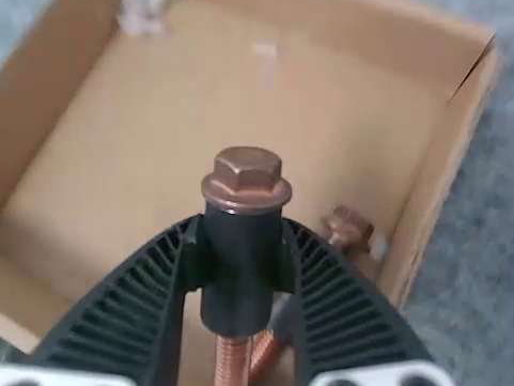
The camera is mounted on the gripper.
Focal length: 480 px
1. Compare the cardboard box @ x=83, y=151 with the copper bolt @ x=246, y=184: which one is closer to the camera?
The copper bolt.
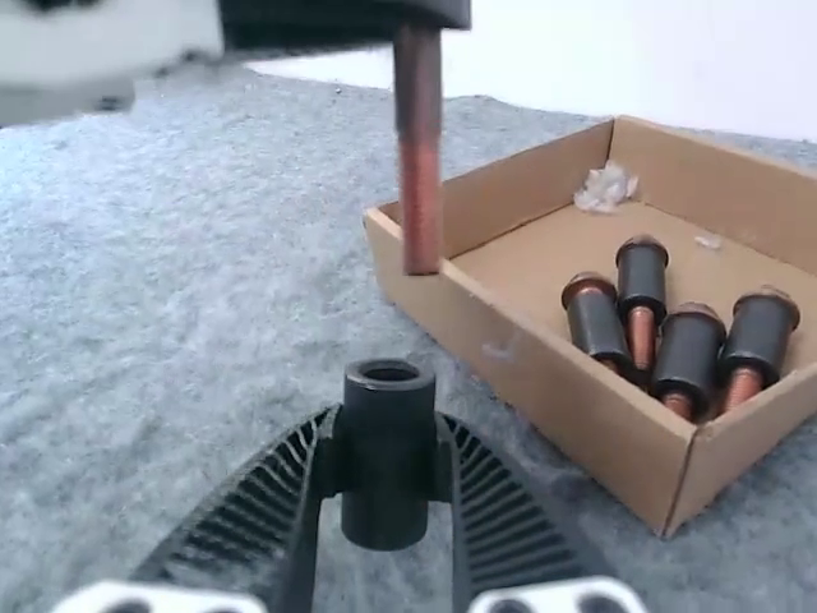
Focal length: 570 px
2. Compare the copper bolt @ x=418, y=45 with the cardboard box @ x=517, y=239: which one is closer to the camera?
The copper bolt.
